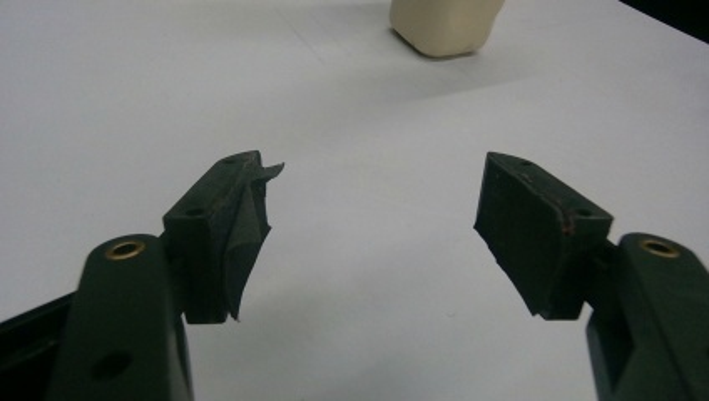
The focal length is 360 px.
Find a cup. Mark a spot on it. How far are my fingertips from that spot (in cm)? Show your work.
Where the fingertips would meet: at (370, 185), depth ≈ 10.8 cm
Cup: at (445, 25), depth ≈ 31.0 cm
Ahead = object depth - fingertip depth = 31.0 - 10.8 = 20.2 cm
Right of the fingertips ≈ 7.3 cm
Down from the fingertips ≈ -14.6 cm
Straight-line distance = √(ahead² + right² + down²) = √(20.2² + 7.3² + (-14.6)²) = 26.0 cm
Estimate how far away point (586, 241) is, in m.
0.077
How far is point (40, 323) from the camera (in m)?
0.063
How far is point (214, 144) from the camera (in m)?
0.227
